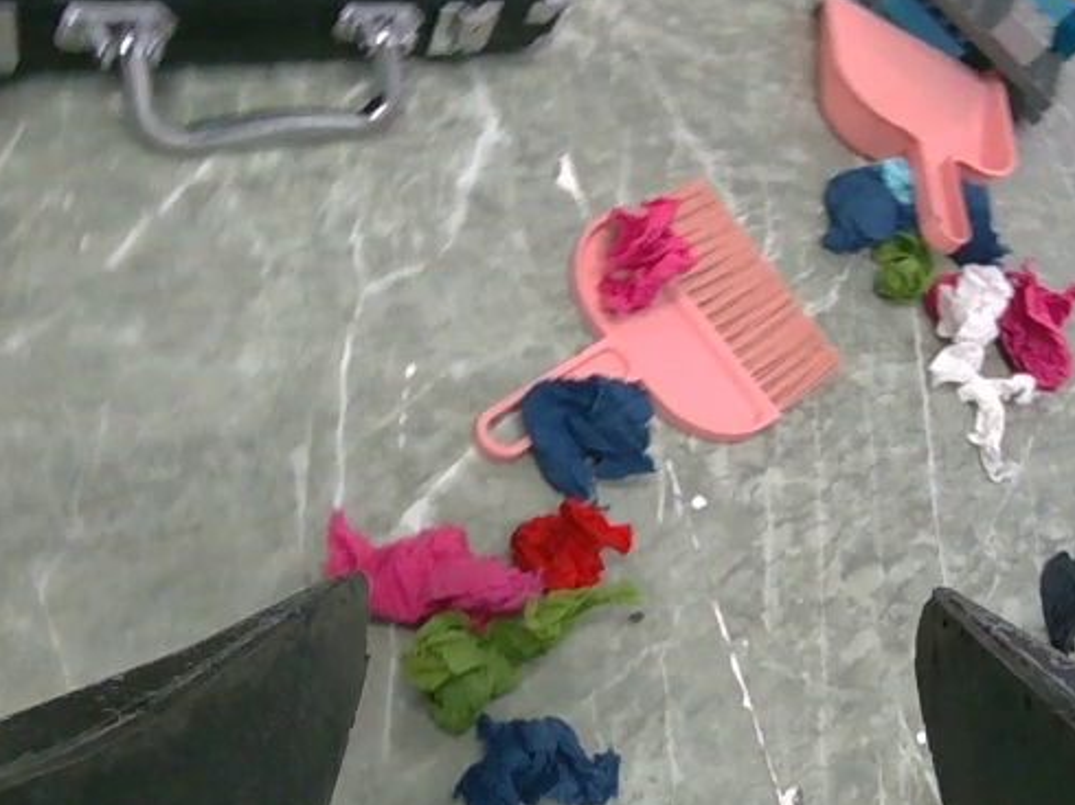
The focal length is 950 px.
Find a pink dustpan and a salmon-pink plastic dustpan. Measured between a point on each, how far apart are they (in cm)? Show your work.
Pink dustpan: at (909, 108), depth ≈ 56.7 cm
Salmon-pink plastic dustpan: at (729, 352), depth ≈ 43.1 cm
Difference across the image ≈ 20.3 cm
Depth difference = 56.7 - 43.1 = 13.6 cm
Straight-line distance = sqrt(difference across the image^2 + depth difference^2) = sqrt(20.3^2 + 13.6^2) = 24.4 cm
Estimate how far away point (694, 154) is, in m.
0.49
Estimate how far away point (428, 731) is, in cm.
30.6
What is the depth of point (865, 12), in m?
0.61
